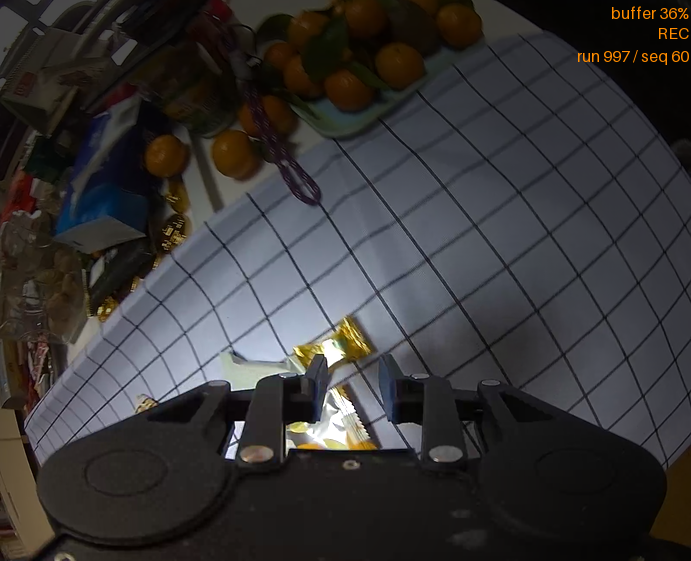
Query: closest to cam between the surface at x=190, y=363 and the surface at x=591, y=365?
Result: The surface at x=591, y=365
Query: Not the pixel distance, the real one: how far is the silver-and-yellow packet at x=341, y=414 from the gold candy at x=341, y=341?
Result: 0.049 m
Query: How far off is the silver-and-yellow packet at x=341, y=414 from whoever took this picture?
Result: 0.198 m
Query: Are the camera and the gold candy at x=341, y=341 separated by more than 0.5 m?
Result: No
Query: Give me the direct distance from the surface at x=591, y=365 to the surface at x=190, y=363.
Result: 0.318 m
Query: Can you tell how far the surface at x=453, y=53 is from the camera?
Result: 0.224 m
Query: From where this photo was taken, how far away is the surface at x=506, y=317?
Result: 0.191 m
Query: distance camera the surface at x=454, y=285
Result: 0.203 m
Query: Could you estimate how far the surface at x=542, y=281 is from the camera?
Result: 0.187 m
